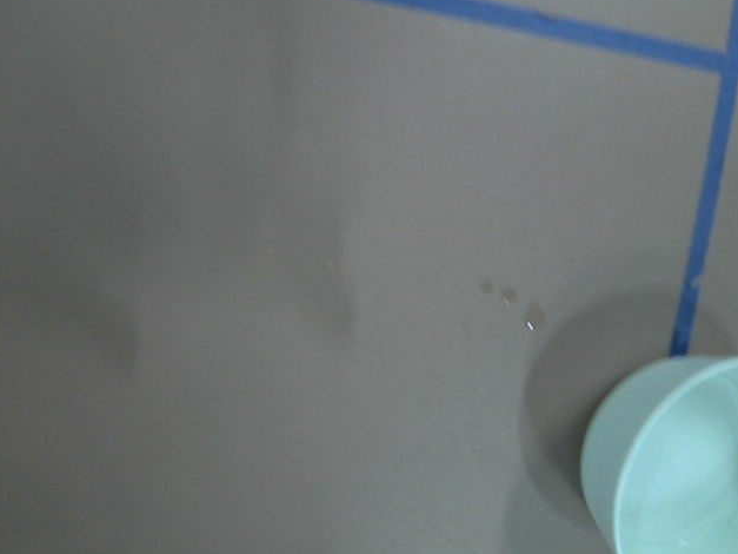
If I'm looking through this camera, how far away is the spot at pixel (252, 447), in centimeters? ~24.7 centimeters
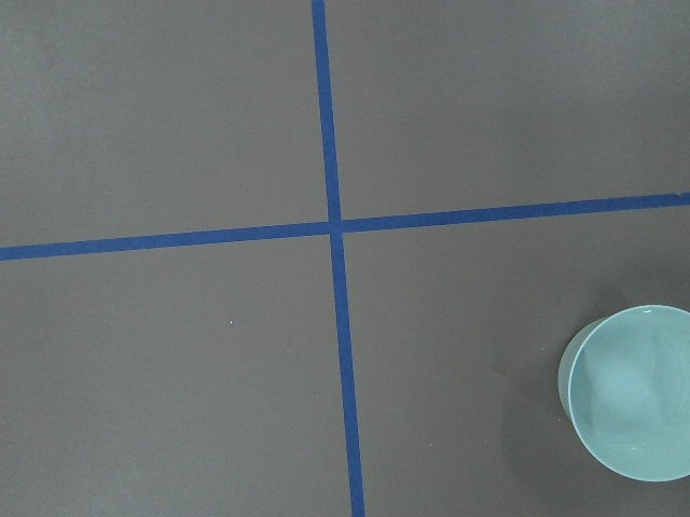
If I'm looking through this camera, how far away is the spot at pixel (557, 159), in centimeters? ~39.6 centimeters
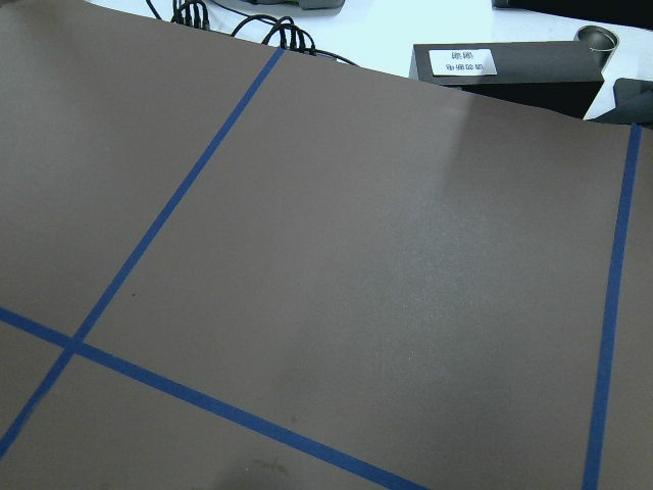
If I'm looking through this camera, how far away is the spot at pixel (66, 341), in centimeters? ~38.5 centimeters
